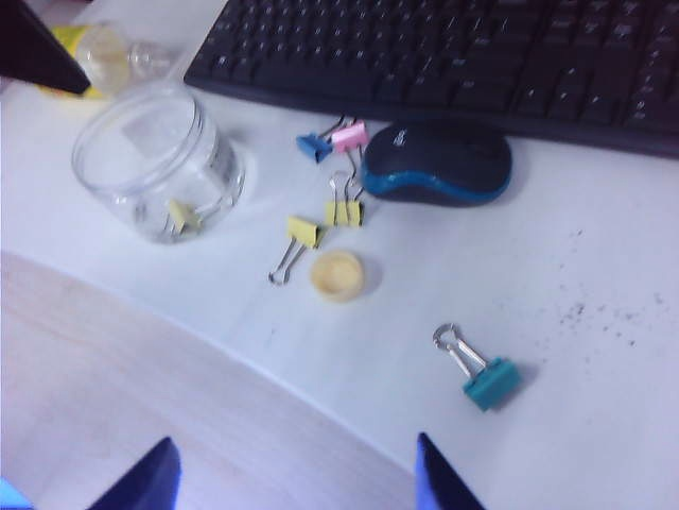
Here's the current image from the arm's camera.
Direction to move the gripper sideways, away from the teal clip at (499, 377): left.
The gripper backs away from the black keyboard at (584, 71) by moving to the left.
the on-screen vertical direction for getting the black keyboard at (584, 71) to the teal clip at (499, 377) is down
